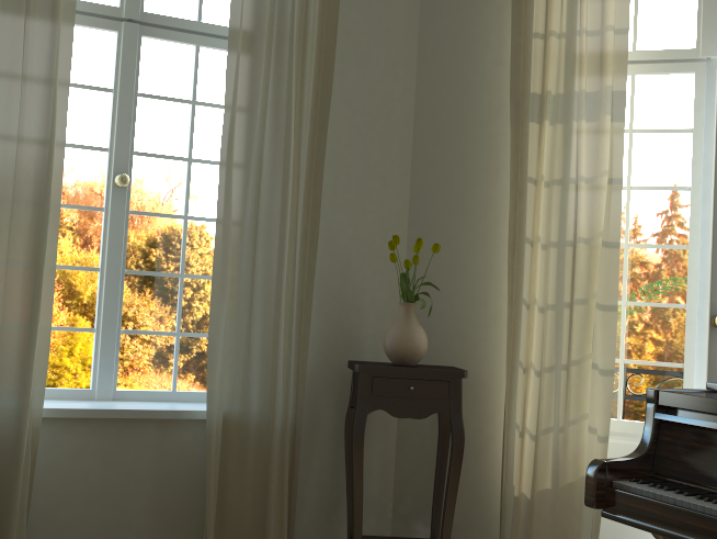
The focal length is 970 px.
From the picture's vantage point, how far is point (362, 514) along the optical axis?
14.6ft

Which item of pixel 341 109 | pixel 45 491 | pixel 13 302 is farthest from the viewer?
pixel 341 109

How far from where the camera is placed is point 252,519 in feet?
14.6

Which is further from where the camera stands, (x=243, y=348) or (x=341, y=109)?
(x=341, y=109)

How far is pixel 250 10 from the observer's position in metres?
4.47

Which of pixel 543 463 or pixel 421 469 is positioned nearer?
pixel 543 463

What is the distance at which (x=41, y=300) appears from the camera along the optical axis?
392 centimetres

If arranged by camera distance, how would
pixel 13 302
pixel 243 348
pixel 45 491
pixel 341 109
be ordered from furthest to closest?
pixel 341 109 > pixel 243 348 > pixel 45 491 > pixel 13 302

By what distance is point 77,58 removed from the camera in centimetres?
456

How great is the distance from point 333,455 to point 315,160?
1.44 m

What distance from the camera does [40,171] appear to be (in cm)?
394

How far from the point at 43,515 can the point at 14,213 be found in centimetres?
132

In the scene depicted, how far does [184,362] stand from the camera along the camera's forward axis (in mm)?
4792

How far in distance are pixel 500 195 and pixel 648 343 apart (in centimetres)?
103

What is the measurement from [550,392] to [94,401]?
2130 mm

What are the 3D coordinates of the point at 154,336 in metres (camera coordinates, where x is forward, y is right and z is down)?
(4.72, -1.00, 0.33)

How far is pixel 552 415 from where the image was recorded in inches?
180

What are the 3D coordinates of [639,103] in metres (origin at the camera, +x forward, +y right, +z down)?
(5.00, 1.42, -0.84)

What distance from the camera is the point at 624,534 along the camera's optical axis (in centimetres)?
489

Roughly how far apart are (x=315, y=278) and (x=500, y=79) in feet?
4.47

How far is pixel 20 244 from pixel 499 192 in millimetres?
2311

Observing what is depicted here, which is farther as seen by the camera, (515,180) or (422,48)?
(422,48)

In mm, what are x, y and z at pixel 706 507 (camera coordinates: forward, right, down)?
(2969, 1030, 705)
